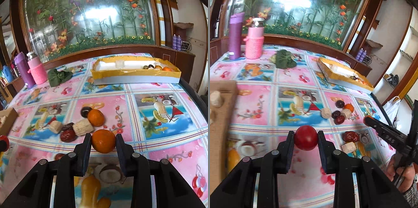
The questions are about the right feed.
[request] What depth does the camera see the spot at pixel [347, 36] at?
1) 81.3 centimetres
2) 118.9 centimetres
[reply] 2
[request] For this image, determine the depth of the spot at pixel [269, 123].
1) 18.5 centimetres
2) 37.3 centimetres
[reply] 1
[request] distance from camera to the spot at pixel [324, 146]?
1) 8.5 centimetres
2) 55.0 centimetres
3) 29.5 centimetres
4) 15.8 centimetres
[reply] 1
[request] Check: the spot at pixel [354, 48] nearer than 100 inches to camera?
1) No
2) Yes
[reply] 2
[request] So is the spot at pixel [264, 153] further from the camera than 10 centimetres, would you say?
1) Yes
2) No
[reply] 1
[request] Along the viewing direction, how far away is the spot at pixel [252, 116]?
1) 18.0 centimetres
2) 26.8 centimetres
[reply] 1
